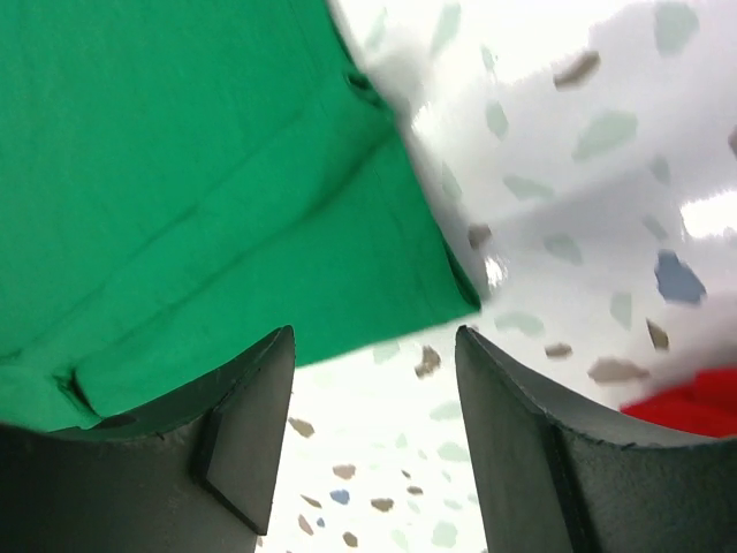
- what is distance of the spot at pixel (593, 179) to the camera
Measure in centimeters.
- 15.2 cm.
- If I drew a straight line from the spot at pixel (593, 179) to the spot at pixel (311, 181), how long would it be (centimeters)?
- 11.3 cm.
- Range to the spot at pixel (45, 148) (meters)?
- 0.275 m.
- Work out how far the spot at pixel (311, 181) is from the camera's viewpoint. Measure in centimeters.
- 20.0 cm.
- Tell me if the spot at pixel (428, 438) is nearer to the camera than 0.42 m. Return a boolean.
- True
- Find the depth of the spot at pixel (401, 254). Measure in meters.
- 0.196 m.
